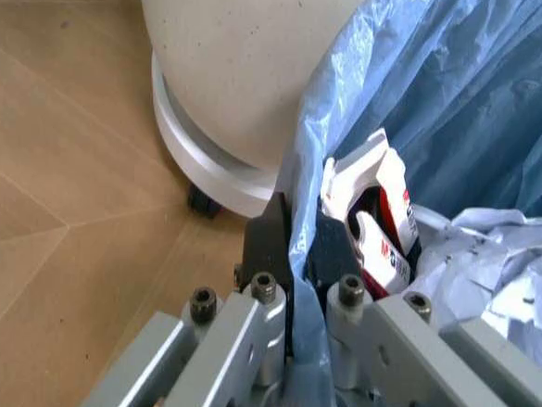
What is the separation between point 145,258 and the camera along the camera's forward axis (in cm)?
44.5

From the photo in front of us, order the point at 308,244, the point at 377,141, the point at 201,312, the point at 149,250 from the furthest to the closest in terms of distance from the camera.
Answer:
1. the point at 149,250
2. the point at 377,141
3. the point at 308,244
4. the point at 201,312

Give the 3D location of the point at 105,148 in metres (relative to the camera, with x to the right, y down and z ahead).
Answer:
(-0.279, -0.069, 0.498)

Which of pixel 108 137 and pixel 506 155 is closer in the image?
pixel 506 155

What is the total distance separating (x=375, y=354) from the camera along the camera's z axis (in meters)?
0.083

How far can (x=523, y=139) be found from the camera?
0.195m

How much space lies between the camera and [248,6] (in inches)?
9.46

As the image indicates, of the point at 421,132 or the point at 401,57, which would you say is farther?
the point at 421,132

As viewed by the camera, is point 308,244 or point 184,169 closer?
point 308,244

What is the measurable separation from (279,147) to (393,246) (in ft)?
0.634

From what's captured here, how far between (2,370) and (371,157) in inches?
18.06

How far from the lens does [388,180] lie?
0.157 metres

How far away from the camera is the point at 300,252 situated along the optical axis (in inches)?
4.23

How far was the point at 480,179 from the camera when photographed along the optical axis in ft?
0.701

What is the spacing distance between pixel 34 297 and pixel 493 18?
0.520 metres

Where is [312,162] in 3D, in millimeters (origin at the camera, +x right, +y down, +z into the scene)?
(16, -12, 115)

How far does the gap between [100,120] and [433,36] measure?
1.718ft

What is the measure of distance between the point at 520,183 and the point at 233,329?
0.716 feet

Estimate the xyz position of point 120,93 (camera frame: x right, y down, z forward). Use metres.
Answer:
(-0.278, -0.153, 0.549)

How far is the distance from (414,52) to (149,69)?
54.0cm

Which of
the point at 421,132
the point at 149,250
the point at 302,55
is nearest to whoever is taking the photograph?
the point at 421,132

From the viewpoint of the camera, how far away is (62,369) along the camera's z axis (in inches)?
14.46

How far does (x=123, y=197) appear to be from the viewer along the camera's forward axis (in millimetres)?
473
